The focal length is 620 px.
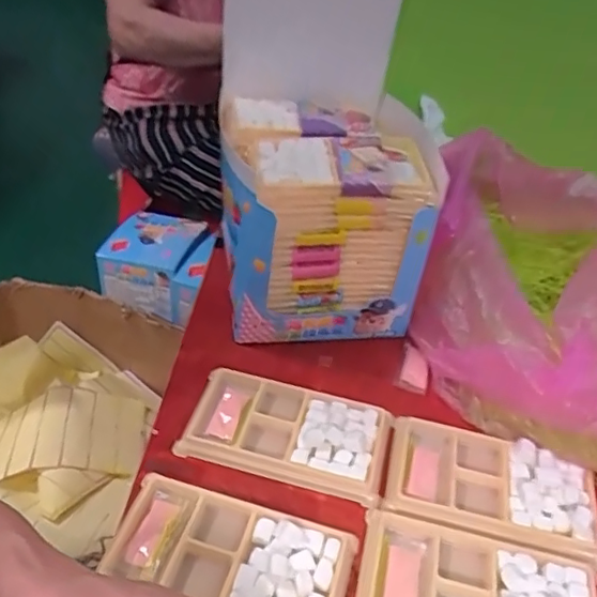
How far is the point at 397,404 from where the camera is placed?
0.458m

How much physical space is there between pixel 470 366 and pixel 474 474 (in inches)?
2.92

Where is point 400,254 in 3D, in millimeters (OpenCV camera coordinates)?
(79, -34, 483)

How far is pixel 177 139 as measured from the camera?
1239 mm

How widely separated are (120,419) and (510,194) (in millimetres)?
767

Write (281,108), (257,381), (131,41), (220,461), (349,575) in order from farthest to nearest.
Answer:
(131,41)
(281,108)
(257,381)
(220,461)
(349,575)

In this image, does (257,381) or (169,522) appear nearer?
(169,522)

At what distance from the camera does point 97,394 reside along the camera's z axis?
3.572 ft

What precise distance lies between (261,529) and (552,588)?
17.2 cm

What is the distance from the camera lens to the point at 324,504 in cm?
40.2

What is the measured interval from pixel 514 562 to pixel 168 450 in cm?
22.8

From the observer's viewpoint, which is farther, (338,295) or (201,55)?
(201,55)

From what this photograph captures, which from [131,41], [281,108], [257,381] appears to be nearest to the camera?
[257,381]

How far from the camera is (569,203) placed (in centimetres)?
55.6

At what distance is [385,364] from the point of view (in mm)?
505

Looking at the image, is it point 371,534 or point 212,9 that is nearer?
point 371,534

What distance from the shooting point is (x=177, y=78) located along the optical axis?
1.155 m

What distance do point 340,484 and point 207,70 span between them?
2.893 ft

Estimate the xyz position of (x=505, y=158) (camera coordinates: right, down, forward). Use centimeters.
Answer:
(17.9, -12.1, 53.8)

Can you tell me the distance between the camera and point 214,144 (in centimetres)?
119.5

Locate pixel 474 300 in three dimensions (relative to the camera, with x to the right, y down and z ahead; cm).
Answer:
(13.2, 0.1, 46.6)

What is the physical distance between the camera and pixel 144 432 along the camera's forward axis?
1.082 metres

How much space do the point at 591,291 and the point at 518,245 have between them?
10.7 cm
